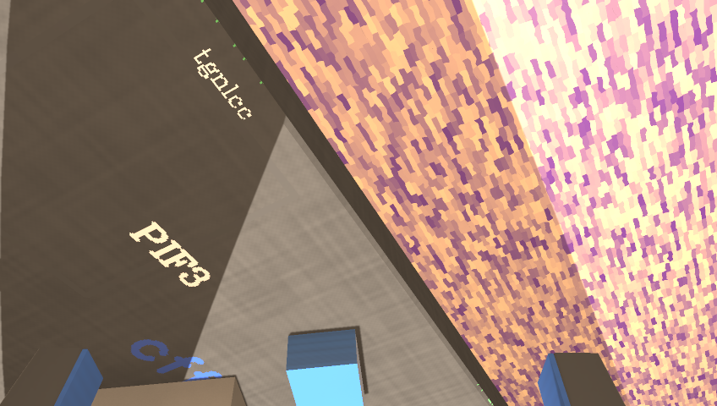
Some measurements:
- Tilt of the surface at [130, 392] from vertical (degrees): 0
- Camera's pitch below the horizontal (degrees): 52
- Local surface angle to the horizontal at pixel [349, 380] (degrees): 0
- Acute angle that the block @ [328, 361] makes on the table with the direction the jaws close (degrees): 85
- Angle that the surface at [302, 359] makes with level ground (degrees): 90
